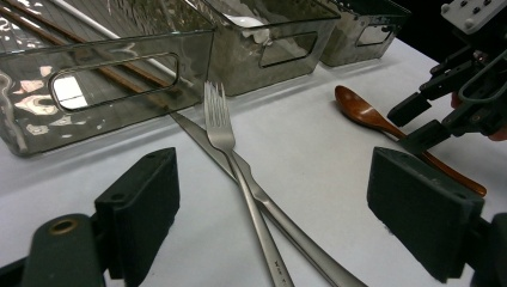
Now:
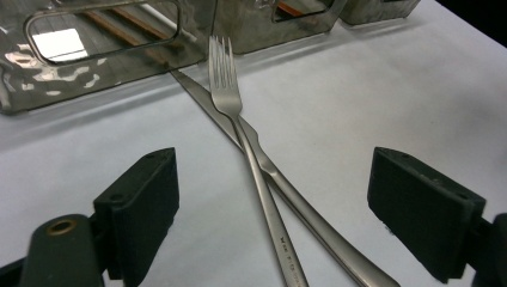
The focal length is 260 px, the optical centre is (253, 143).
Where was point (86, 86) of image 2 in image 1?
[95, 129]
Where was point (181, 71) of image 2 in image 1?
[179, 112]
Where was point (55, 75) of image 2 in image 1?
[68, 120]
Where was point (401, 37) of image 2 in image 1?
[377, 75]
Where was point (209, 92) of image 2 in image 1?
[205, 130]
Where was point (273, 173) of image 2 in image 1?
[265, 202]
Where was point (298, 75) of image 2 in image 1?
[285, 113]
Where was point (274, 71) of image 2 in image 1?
[263, 109]
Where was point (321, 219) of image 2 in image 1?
[312, 243]
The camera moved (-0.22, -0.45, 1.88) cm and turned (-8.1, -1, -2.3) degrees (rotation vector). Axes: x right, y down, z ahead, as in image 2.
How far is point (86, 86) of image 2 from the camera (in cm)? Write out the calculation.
Same point in image 1: (95, 129)
Lens distortion: small
Without the rotation = (95, 129) rotated by (8.1, 1, 2.3) degrees = (100, 86)
Shift in x = 100 - 86 = 14 px
Pixels from centre = 100 - 253 = -153 px
Depth = (focal length * move right - pixels from centre * move ahead) / shift = (260 * (-0.22) - (-153) * 1.88) / 14 = (-57.2 - (-287.64)) / 14 = 230.44 / 14 = 16.5 cm
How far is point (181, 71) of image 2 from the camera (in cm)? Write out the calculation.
Same point in image 1: (179, 112)
Lens distortion: small
Without the rotation = (179, 112) rotated by (8.1, 1, 2.3) degrees = (184, 71)
Shift in x = 184 - 181 = 3 px, too small to triangulate
Depth ~ 21.4 cm
